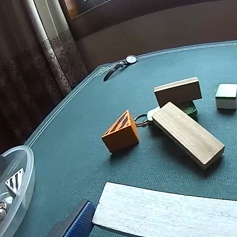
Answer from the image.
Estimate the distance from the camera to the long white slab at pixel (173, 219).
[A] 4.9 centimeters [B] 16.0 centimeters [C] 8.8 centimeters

C

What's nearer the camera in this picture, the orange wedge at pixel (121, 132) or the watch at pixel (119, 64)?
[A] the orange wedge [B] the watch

A

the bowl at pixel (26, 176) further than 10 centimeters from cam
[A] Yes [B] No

A

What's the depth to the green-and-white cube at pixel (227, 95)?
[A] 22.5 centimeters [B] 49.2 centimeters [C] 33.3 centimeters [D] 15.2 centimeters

A

